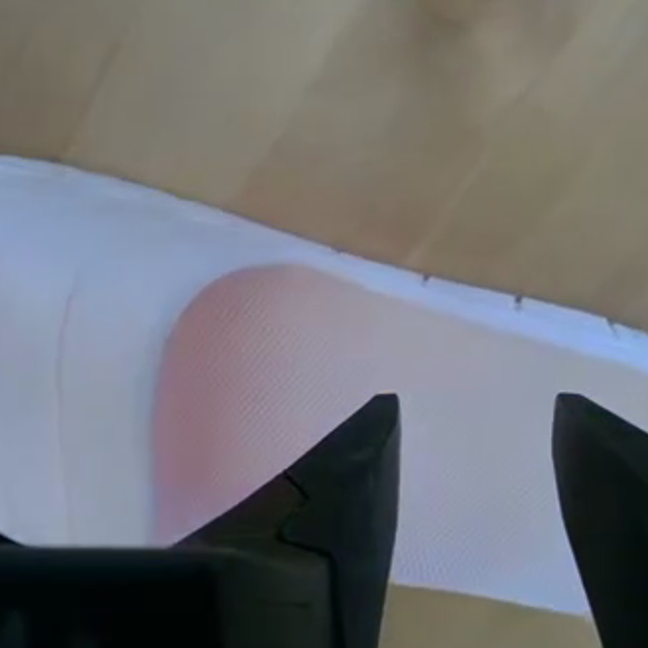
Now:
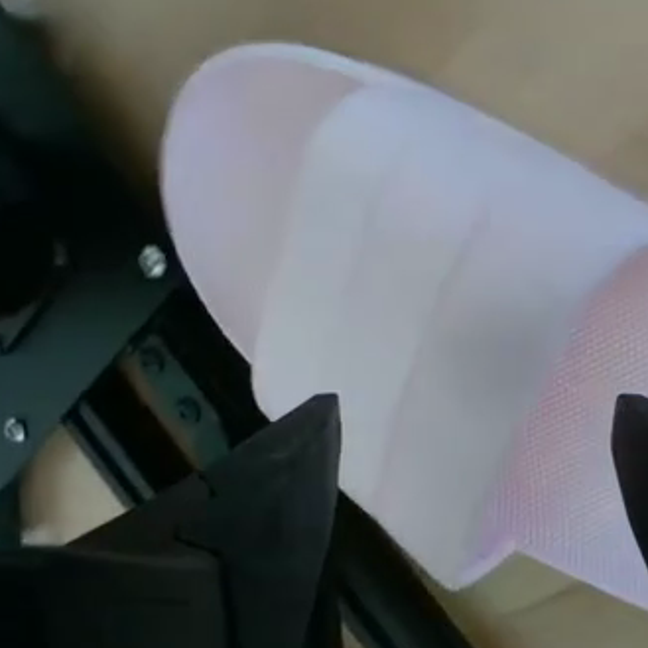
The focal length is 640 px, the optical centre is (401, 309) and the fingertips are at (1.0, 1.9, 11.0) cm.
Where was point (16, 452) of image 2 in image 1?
out of view
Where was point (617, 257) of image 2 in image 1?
[205, 283]
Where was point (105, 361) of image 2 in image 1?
out of view
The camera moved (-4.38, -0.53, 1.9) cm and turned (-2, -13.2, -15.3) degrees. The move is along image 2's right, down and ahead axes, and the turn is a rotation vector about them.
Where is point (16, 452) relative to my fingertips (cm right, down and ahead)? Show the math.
In image 1: out of view, so can't triangulate
Depth ~ 24.5 cm
Right of the camera ~ -14.9 cm
Down from the camera ~ 5.5 cm
Offset = (right, down, depth) - fingertips = (-14.9, 5.5, 24.5) - (1.0, 1.9, 11.0) = (-15.9, 3.6, 13.5) cm
If I closed now, would that point be between the fingertips? no
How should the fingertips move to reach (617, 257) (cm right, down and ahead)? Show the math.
In image 1: (205, 283)
Lens distortion: small
Corrected for the turn = (205, 283) rotated by (2, 13.2, 15.3) degrees = (372, 232)
Disparity in x = 372 - 617 = -245 px
Pixels from centre = 372 - 401 = -29 px
Depth = (focal length * move right - pixels from centre * move ahead) / disparity = (640 * (-4.38) - (-29) * 1.9) / (-245) = (-2803.2 - (-55.1)) / (-245) = -2748.1 / (-245) = 11.2 cm
Right of the camera = (x - centre x) * depth / focal length = (617 - 401) * 11.2 / 640 = 3.8 cm
Down from the camera = (y - centre y) * depth / focal length = (257 - 309) * 11.2 / 640 = -0.9 cm
Offset = (right, down, depth) - fingertips = (3.8, -0.9, 11.2) - (1.0, 1.9, 11.0) = (2.8, -2.8, 0.2) cm
If I closed now, would that point be between the fingertips? no
